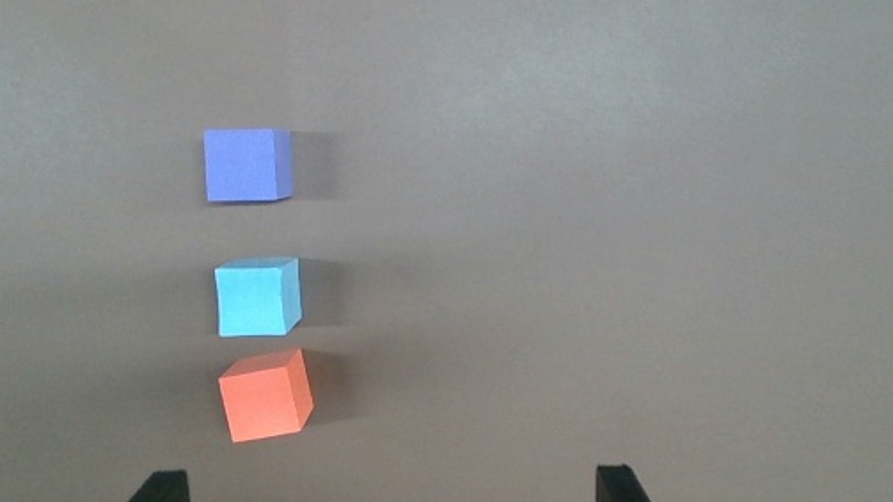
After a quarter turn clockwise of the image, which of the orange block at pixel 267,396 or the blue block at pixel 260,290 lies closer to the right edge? the blue block
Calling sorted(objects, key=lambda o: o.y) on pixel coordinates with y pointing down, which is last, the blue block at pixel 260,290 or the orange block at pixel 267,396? the orange block
